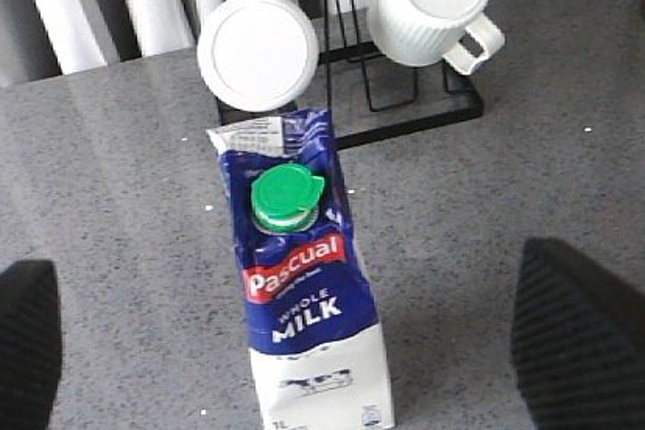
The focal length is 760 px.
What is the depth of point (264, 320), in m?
0.366
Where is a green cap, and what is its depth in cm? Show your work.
Position in the image: (287, 190)
Opposite edges: (276, 230), (294, 164)
Apparent size = √((294 − 276)² + (230 − 164)²) = 68 px
Physical size ≈ 3.2 cm
Distance = focal length × physical size / apparent size = 760 × 3.2 / 68 = 35.8 cm
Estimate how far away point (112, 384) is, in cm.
51.2
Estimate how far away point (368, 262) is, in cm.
56.1
